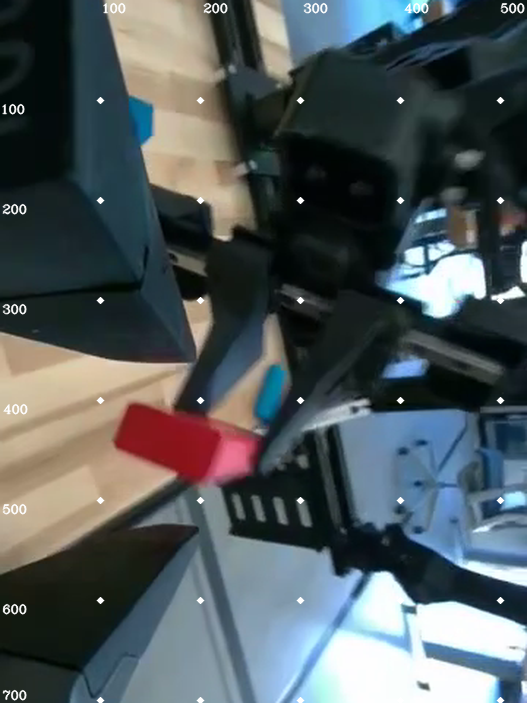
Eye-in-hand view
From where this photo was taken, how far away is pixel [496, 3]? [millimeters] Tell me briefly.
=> The depth is 441 mm.
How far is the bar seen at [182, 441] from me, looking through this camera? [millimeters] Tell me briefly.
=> 124 mm, roughly.
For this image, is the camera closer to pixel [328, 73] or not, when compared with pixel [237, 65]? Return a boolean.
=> True
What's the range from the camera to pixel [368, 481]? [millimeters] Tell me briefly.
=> I'd estimate 2833 mm.
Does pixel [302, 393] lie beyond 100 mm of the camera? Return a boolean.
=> True
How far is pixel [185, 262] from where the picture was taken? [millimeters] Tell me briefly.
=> Close to 221 mm.
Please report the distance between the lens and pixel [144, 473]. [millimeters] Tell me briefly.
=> 440 mm.
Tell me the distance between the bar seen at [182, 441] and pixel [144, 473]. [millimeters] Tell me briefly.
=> 342 mm
